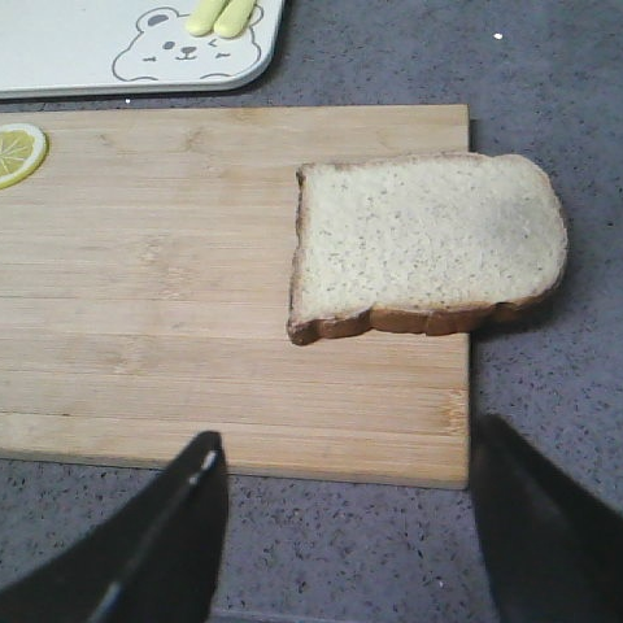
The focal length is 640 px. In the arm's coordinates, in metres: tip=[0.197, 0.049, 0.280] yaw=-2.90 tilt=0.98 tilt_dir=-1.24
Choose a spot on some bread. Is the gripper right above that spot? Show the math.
Bread: pixel (441, 243)
Where the gripper would land: (417, 622)
Gap right in the image ≈ 0.027 m
Gap up in the image ≈ 0.165 m
Image right, in the arm's axes = (cos(yaw), sin(yaw)) = (cos(-2.90), sin(-2.90)) = (-0.971, -0.239)
Image up, in the arm's axes = (-sin(yaw), cos(yaw)) = (0.239, -0.971)
Move = gap right * image right + gap up * image up = 0.027 * (-0.971, -0.239) + 0.165 * (0.239, -0.971) = (0.013, -0.167) m
Target = tip + move = (0.197, 0.049) + (0.013, -0.167) = (0.210, -0.118) m
Length of the move = sqrt(0.013^2 + (-0.167)^2) = 0.168 m
Lined up (within 0.02 m)? 0.168 >= 0.02, so no
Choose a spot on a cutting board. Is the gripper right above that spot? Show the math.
Cutting board: pixel (109, 291)
Where the gripper would land: (417, 622)
Gap right in the image ≈ -0.153 m
Gap up in the image ≈ 0.164 m
Image right, in the arm's axes = (cos(yaw), sin(yaw)) = (cos(-2.90), sin(-2.90)) = (-0.971, -0.239)
Image up, in the arm's axes = (-sin(yaw), cos(yaw)) = (0.239, -0.971)
Move = gap right * image right + gap up * image up = -0.153 * (-0.971, -0.239) + 0.164 * (0.239, -0.971) = (0.188, -0.123) m
Target = tip + move = (0.197, 0.049) + (0.188, -0.123) = (0.385, -0.074) m
Length of the move = sqrt(0.188^2 + (-0.123)^2) = 0.225 m
Lined up (within 0.02 m)? 0.225 >= 0.02, so no
